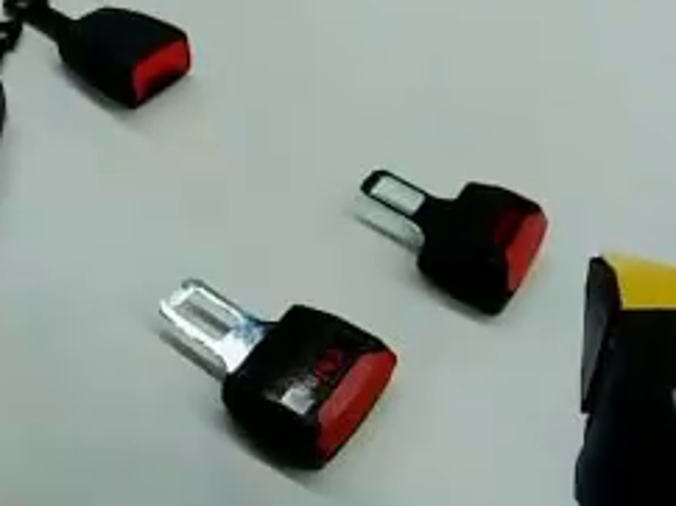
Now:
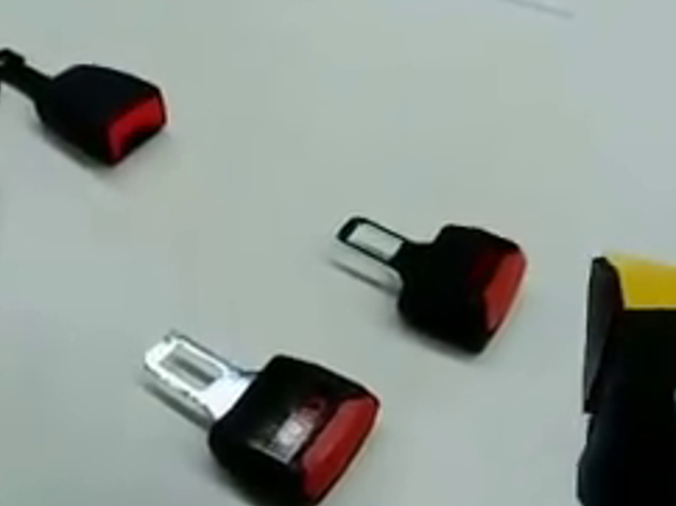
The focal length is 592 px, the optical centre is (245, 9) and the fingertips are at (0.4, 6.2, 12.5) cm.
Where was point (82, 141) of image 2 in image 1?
[104, 83]
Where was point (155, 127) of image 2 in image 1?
[179, 71]
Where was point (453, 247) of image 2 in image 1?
[476, 205]
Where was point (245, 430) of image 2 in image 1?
[260, 382]
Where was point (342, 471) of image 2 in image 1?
[356, 426]
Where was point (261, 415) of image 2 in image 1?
[277, 366]
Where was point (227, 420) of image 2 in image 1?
[242, 371]
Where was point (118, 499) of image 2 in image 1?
[128, 449]
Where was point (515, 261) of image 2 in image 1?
[536, 222]
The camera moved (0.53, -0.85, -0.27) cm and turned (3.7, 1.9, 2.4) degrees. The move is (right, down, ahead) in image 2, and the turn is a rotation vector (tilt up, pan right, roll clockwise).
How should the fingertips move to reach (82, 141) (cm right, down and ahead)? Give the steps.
Match in image 1: (104, 83)
Lens distortion: too large to triangulate
Depth by eye ≈ 31.8 cm
Right of the camera ≈ -9.1 cm
Down from the camera ≈ 7.4 cm
From the fingertips = (right, down, depth) − fingertips = (-9.1, 7.4, 31.8) − (0.4, 6.2, 12.5) = (-9.5, 1.2, 19.3) cm
Between the fingers? no
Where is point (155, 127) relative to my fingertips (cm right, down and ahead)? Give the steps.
Match in image 1: (179, 71)
Lens distortion: too large to triangulate
Depth by eye ≈ 33.8 cm
Right of the camera ≈ -5.3 cm
Down from the camera ≈ 6.9 cm
From the fingertips = (right, down, depth) − fingertips = (-5.3, 6.9, 33.8) − (0.4, 6.2, 12.5) = (-5.7, 0.7, 21.3) cm
Between the fingers? no
